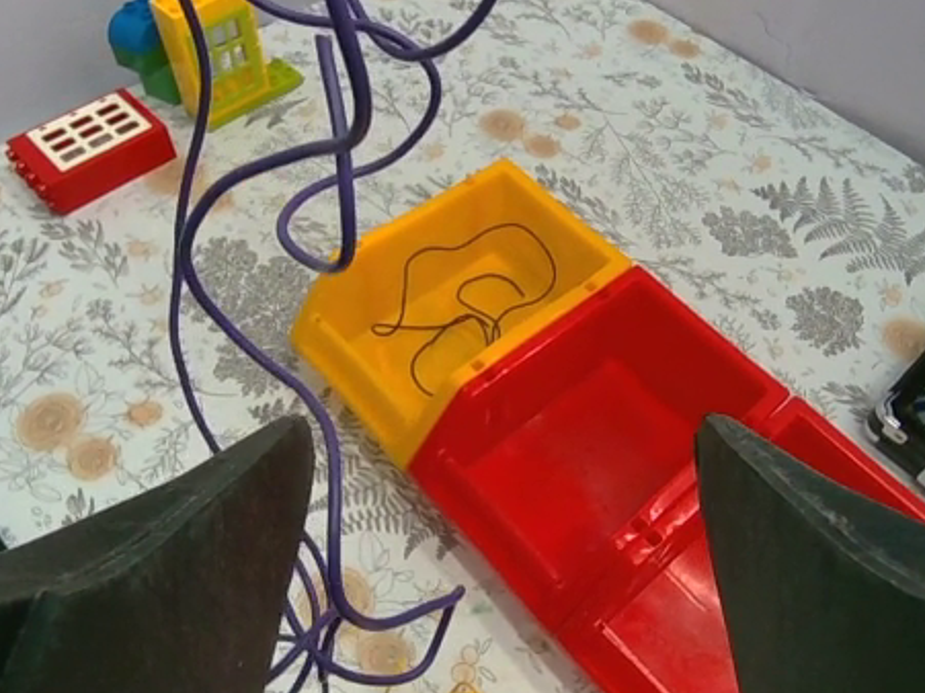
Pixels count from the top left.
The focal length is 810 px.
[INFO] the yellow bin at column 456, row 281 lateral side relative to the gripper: left
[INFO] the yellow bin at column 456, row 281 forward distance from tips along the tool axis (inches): 12.0
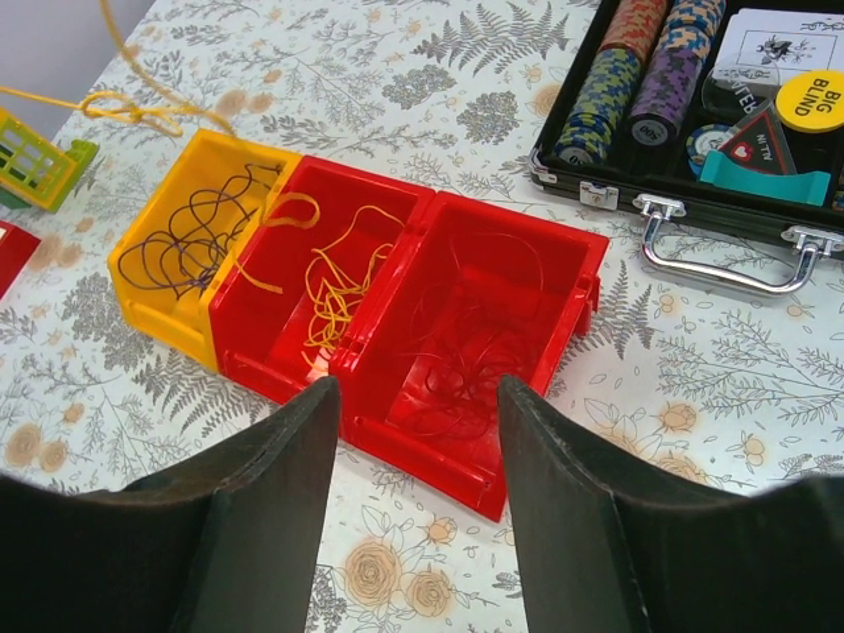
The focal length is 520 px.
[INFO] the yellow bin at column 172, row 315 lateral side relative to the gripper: left
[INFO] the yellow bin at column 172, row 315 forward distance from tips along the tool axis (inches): 8.7
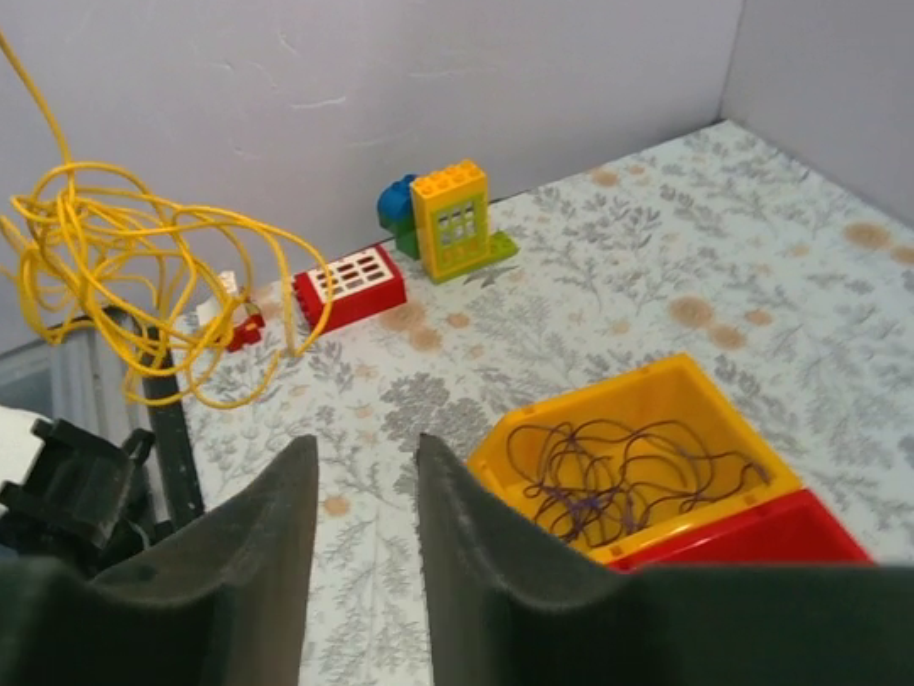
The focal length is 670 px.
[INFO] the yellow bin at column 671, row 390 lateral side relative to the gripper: right
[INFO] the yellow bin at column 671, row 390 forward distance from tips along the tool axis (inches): 8.3
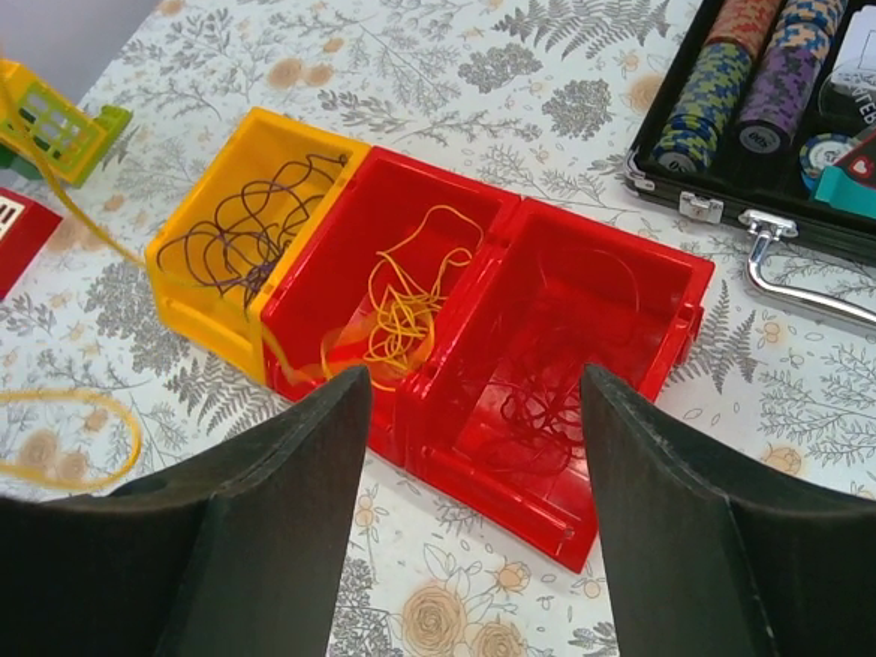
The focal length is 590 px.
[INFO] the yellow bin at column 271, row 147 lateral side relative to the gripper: left
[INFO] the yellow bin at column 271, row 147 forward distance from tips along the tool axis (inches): 12.3
